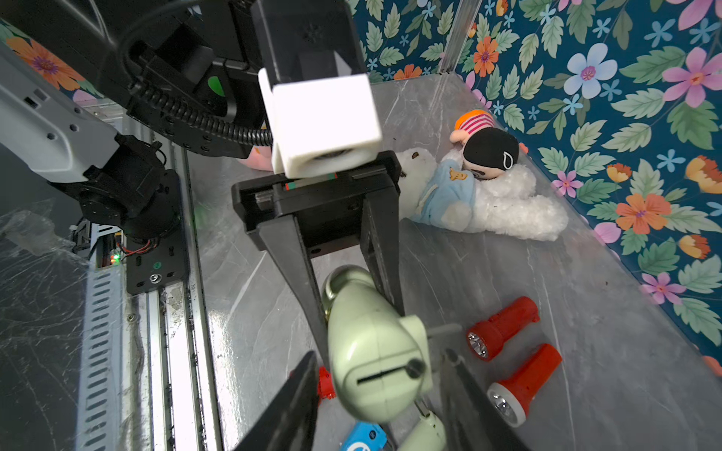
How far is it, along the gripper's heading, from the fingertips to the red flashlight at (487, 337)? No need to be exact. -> 187 mm.
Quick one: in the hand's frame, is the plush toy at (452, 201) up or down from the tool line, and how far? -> Down: 56 mm.
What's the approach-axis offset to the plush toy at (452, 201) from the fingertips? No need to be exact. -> 283 mm.
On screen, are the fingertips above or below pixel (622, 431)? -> Above.
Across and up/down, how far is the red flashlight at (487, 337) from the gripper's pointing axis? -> Right: 157 mm and down: 207 mm.
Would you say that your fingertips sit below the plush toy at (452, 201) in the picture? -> Yes.
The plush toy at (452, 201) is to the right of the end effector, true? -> Yes.
